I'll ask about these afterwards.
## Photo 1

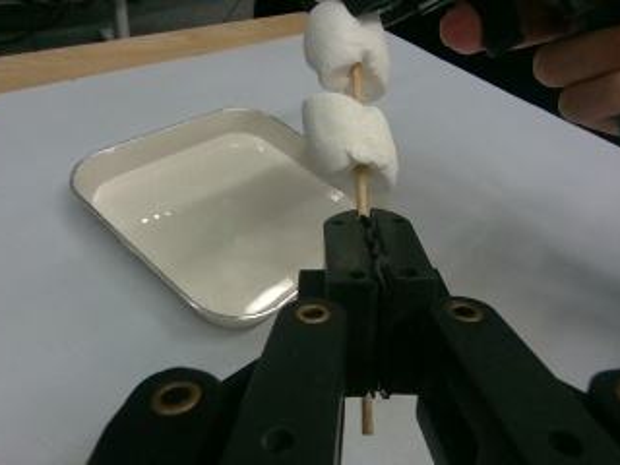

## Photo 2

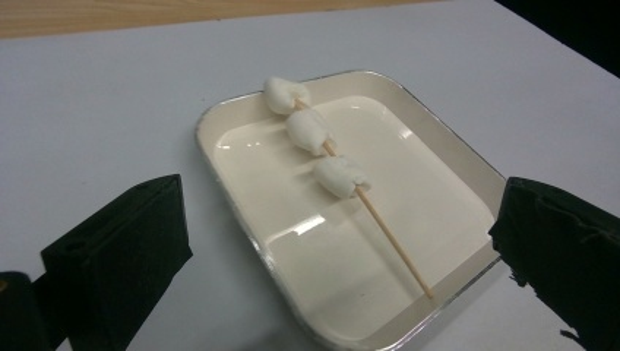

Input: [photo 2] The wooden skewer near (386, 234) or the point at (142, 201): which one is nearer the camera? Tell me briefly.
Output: The point at (142, 201), by the look of it.
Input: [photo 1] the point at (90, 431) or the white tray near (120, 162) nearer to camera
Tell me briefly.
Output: The point at (90, 431).
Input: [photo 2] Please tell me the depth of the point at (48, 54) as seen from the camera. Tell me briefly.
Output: Looks like 207 millimeters.
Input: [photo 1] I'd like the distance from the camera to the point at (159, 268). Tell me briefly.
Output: Its depth is about 226 millimeters.
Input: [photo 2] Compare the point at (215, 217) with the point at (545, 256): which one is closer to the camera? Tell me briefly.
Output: Looks like the point at (545, 256).
